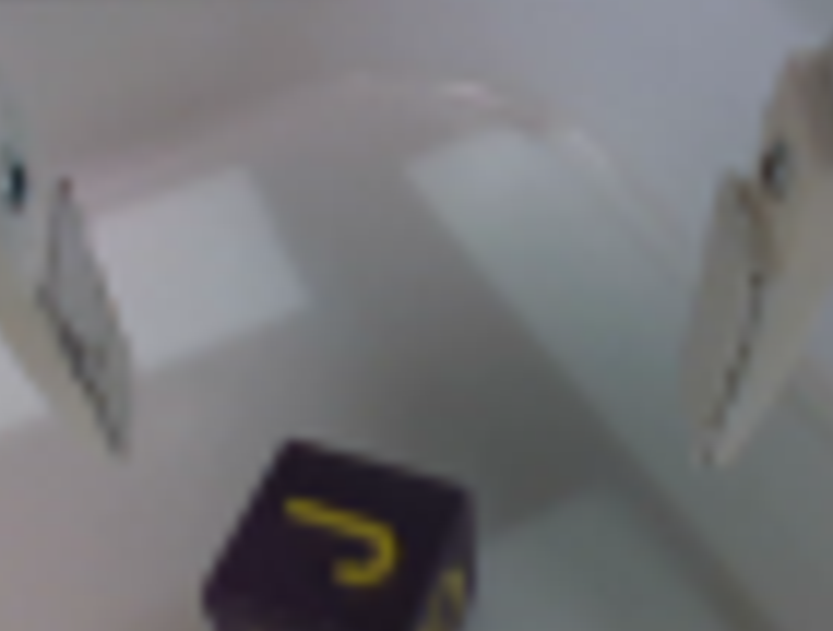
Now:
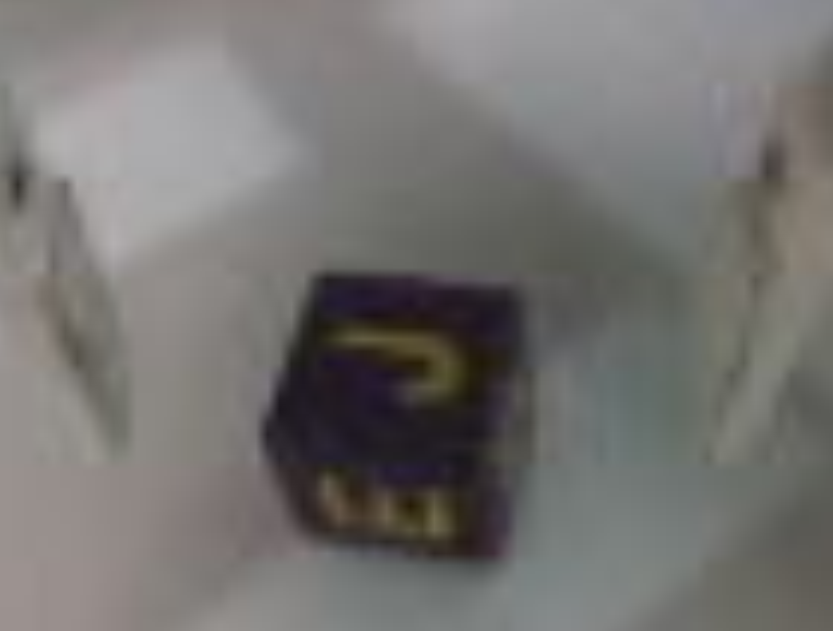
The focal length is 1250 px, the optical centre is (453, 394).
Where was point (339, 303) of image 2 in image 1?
[296, 477]
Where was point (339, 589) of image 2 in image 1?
out of view
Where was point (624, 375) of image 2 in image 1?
[566, 562]
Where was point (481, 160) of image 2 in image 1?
[470, 326]
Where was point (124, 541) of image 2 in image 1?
out of view
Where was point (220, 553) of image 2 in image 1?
out of view
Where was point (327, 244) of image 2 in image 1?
[310, 388]
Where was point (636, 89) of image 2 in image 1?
[628, 277]
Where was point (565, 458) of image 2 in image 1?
out of view
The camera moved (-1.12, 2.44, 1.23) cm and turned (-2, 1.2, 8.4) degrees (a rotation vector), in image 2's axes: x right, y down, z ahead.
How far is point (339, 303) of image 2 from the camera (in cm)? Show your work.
Match in image 1: (296, 477)
Lens distortion: small
With the camera's turn undone = (296, 477) rotated by (2, -1.2, -8.4) degrees = (280, 458)
Shift in y = 458 - 303 = 155 px
Pixels from centre = 458 - 394 = 64 px
Depth = (focal length * move down - pixels from centre * move ahead) / shift = (1250 * 2.44 - 64 * 1.23) / 155 = (3050 - 78.72) / 155 = 2971.28 / 155 = 19.2 cm
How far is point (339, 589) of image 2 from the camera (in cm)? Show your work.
Match in image 1: out of view, so can't triangulate
Depth by eye: about 20.8 cm
